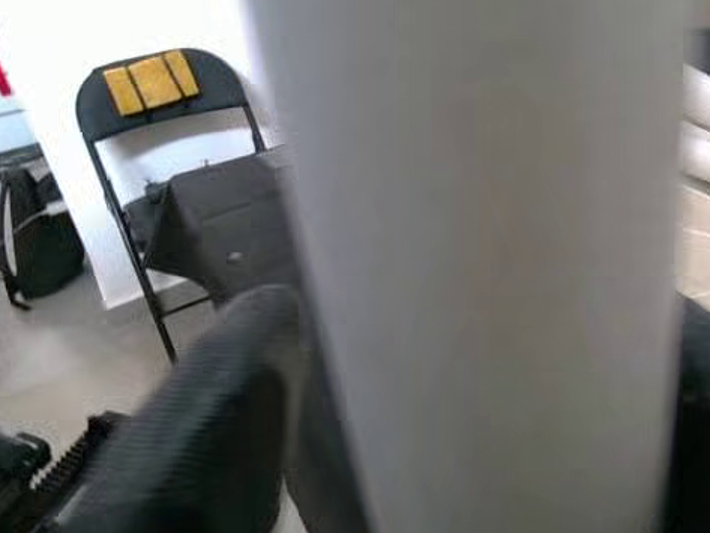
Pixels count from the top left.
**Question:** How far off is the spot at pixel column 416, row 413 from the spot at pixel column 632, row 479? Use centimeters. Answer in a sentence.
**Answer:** They're about 2.4 cm apart.

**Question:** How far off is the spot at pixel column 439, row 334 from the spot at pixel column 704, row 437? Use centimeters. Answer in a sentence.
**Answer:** They're about 3.0 cm apart.

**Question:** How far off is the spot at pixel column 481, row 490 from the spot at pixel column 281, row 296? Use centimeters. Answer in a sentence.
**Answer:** They're about 4.3 cm apart.

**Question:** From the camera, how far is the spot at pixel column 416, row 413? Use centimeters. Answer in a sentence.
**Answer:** It's roughly 6.3 cm from the lens.

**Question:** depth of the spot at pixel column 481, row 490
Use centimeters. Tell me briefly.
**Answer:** Roughly 6.4 cm from the viewpoint.

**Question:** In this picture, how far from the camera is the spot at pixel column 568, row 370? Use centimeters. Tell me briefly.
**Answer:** Approximately 5.7 cm.

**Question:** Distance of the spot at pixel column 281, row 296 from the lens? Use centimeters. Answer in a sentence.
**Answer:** Its depth is about 9.3 cm.

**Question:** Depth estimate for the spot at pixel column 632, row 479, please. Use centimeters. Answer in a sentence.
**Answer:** That's 6.2 cm.

